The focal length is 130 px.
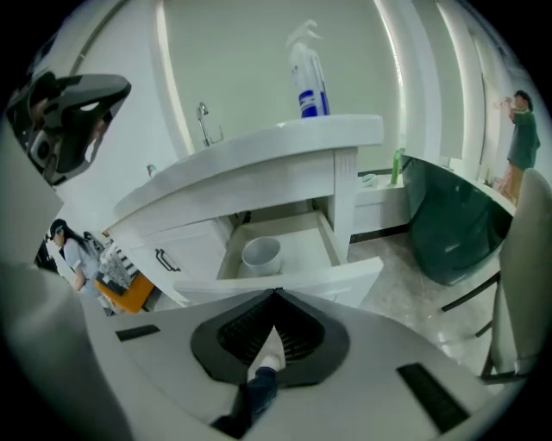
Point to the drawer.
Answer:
(331, 276)

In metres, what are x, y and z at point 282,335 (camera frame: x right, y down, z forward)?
(0.004, 0.097, 0.093)

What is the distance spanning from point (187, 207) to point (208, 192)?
79mm

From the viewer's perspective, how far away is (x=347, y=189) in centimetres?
24.8

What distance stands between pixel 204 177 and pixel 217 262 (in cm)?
29.2

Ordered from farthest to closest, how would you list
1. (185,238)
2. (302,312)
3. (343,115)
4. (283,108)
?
(283,108) > (185,238) > (343,115) > (302,312)

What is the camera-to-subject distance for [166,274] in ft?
1.525

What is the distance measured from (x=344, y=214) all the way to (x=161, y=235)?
1.773 feet

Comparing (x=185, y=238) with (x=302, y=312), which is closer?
(x=302, y=312)

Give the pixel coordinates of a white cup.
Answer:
[261, 255]

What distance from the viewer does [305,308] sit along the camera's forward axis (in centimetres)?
7.2

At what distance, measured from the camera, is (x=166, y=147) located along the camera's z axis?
0.557 metres

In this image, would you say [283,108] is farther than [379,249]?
No

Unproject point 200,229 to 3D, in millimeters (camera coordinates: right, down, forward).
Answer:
(-210, 12, 319)

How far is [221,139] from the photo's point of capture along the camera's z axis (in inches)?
20.66

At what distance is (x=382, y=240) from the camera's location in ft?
2.981

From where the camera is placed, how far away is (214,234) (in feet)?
1.077

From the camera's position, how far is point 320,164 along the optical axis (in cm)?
22.0

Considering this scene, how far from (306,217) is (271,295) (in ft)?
0.965
